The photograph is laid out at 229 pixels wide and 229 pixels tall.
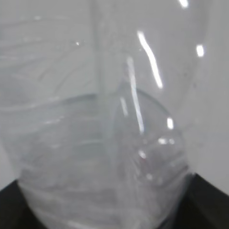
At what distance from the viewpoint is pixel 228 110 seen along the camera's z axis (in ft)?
1.026

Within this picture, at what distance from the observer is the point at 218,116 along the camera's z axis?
31.8 centimetres

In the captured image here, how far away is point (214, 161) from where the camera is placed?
31.6cm

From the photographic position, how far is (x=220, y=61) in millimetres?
320

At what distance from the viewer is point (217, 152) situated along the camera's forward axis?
0.315 m

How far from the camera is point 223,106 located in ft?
1.035

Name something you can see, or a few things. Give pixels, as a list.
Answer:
- clear bottle [93, 123]
